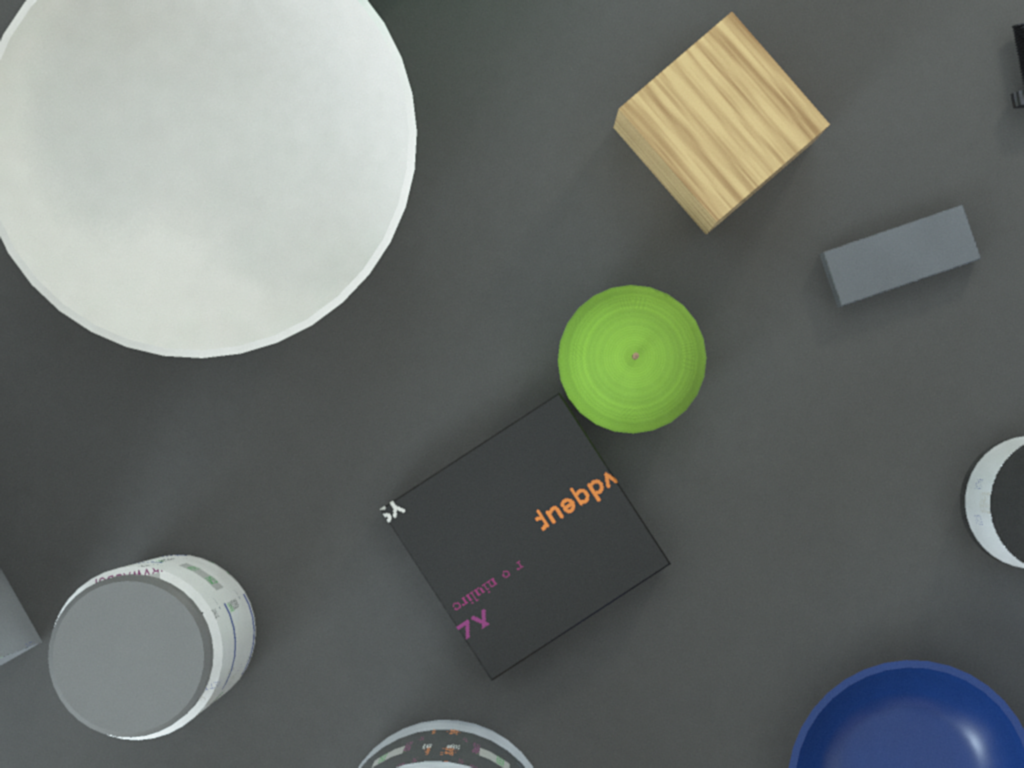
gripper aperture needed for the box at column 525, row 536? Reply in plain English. 3.5 inches or so.
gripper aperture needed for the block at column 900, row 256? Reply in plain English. 0.9 inches or so.
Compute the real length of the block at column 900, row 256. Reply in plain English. Somewhere around 2.5 inches.
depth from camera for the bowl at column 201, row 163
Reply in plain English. Roughly 44.3 inches from the viewpoint.
